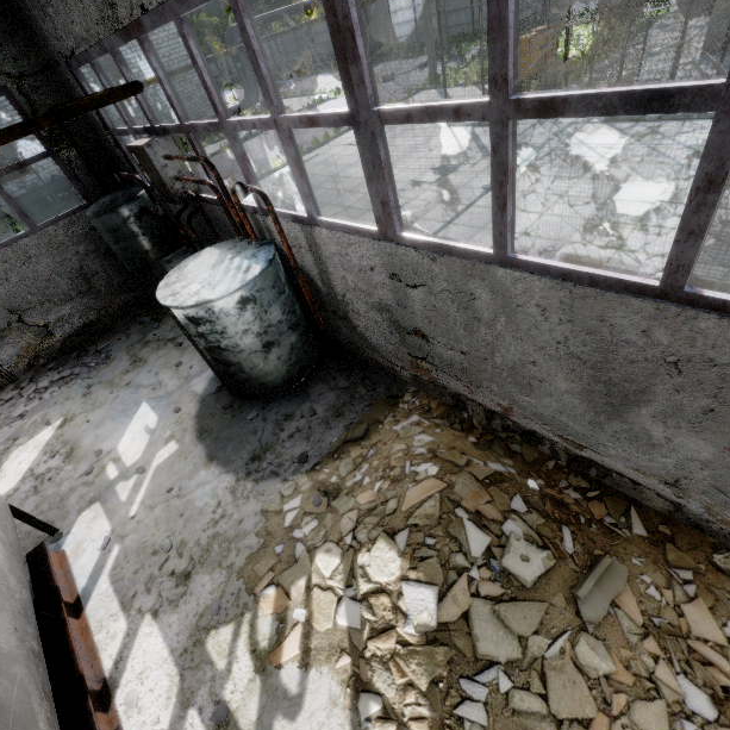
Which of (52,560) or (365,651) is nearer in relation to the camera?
(365,651)

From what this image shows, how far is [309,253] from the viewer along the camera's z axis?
225 inches

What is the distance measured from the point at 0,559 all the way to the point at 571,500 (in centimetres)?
598

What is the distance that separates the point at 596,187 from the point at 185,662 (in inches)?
473

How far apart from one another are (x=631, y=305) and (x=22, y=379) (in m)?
12.6

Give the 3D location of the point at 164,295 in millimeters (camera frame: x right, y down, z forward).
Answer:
(-3064, -1055, 5872)

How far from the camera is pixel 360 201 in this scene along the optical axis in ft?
41.1

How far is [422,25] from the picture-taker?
33.8 m

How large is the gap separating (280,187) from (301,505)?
46.8 feet

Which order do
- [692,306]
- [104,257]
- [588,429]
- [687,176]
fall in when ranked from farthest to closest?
[104,257] > [687,176] > [588,429] > [692,306]

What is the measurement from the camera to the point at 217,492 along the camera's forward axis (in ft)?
18.7

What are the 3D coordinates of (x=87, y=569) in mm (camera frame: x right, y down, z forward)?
(-3868, 2858, 5349)

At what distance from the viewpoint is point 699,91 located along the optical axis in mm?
1924

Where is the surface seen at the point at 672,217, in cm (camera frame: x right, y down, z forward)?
(628, -302, 773)

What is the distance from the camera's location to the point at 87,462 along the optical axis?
6.89 m

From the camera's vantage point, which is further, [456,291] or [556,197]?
[556,197]

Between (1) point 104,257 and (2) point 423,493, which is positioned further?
(1) point 104,257

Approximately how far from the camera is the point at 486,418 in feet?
17.3

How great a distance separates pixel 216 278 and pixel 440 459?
423 centimetres

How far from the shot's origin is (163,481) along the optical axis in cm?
612

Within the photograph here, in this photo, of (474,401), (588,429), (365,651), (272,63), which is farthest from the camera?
(272,63)

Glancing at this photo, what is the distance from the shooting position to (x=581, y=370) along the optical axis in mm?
3560

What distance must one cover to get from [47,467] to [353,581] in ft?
21.5
